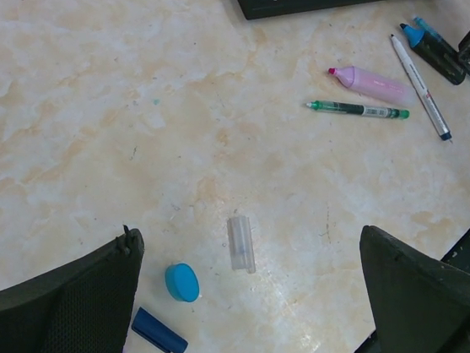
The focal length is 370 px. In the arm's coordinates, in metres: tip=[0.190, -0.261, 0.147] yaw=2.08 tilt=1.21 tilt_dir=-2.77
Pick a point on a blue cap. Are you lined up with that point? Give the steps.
Blue cap: pixel (181, 281)
Where the gripper would land if it went straight down: (190, 268)
Offset right in the image ~ -0.010 m
Offset up in the image ~ -0.012 m
Image right, in the arm's axes = (cos(yaw), sin(yaw)) = (cos(2.08), sin(2.08)) = (-0.487, 0.873)
Image up, in the arm's axes = (-sin(yaw), cos(yaw)) = (-0.873, -0.487)
Move = offset right * image right + offset up * image up = -0.010 * (-0.487, 0.873) + (-0.012) * (-0.873, -0.487) = (0.015, -0.003) m
Goal = tip + move = (0.190, -0.261) + (0.015, -0.003) = (0.205, -0.264) m
Distance to move = sqrt(0.015**2 + (-0.003)**2) = 0.015 m
Lined up (within 0.02 m)? 0.015 < 0.02, so yes
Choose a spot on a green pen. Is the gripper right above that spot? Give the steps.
Green pen: pixel (321, 105)
Where the gripper would land if it went straight down: (190, 268)
Offset right in the image ~ 0.111 m
Offset up in the image ~ 0.152 m
Image right, in the arm's axes = (cos(yaw), sin(yaw)) = (cos(2.08), sin(2.08)) = (-0.487, 0.873)
Image up, in the arm's axes = (-sin(yaw), cos(yaw)) = (-0.873, -0.487)
Move = offset right * image right + offset up * image up = 0.111 * (-0.487, 0.873) + 0.152 * (-0.873, -0.487) = (-0.187, 0.023) m
Goal = tip + move = (0.190, -0.261) + (-0.187, 0.023) = (0.003, -0.238) m
Distance to move = sqrt((-0.187)**2 + 0.023**2) = 0.188 m
Lined up (within 0.02 m)? 0.188 >= 0.02, so no
